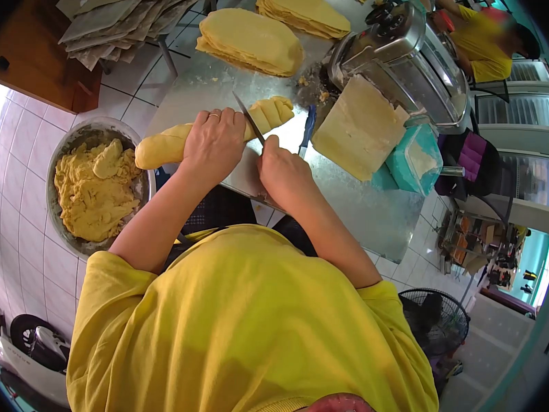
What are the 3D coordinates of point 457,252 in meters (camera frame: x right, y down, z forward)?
(1.930, 0.476, 1.541)

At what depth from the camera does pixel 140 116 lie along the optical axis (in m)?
0.793

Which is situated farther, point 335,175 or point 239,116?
point 335,175

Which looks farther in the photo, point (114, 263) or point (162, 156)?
point (162, 156)

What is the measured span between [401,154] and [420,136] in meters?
0.139

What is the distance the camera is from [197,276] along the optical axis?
180 millimetres

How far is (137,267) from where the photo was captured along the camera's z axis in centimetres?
22.3

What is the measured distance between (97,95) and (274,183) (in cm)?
108.0

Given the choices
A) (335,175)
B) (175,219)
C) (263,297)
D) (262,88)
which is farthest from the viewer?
(335,175)

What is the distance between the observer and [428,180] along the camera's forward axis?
0.428 meters

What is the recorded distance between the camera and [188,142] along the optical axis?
0.878ft

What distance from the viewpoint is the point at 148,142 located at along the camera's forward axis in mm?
259

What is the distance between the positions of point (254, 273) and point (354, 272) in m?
0.166

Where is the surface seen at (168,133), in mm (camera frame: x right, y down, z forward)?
(-154, -107, 267)

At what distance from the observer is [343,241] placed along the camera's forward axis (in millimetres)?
292

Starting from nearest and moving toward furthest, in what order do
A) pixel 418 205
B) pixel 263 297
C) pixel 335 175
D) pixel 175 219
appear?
pixel 263 297
pixel 175 219
pixel 335 175
pixel 418 205

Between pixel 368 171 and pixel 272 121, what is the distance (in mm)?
240

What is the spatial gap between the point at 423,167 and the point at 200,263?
1.867ft

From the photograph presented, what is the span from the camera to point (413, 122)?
1.213 feet

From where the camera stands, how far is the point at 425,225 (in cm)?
152.7

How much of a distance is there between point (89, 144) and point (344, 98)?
0.705m

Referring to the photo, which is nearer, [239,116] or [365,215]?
[239,116]

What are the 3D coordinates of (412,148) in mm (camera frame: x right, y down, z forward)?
(370, -153, 460)
